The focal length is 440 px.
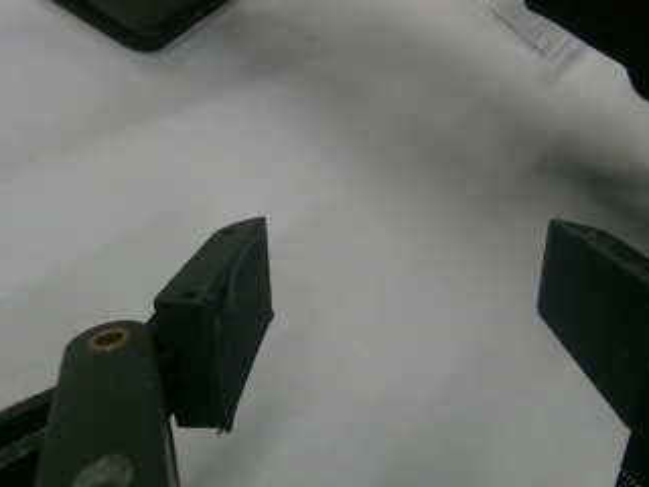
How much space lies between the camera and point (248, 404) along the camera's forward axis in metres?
0.146

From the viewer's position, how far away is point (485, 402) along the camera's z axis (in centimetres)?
17.3

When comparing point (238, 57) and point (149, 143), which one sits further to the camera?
point (238, 57)

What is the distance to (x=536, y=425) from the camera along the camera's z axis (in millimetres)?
175

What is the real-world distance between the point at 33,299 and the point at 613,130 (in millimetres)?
362

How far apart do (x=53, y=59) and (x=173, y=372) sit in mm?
170

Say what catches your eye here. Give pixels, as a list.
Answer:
- phone case (142,15)

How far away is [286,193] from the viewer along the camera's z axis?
7.49 inches

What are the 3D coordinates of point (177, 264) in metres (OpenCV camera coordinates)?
(-0.052, 0.008, 0.161)

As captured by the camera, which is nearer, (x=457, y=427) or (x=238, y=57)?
(x=457, y=427)

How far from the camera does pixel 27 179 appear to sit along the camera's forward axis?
6.27 inches

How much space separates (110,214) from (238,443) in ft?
0.297

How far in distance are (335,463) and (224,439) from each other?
0.123 ft

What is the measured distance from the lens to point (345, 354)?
0.540 ft

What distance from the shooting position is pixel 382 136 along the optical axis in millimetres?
226

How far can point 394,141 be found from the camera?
22.7 centimetres

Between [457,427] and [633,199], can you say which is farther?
[633,199]

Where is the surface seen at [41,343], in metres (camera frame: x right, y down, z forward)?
(-0.083, 0.030, 0.137)
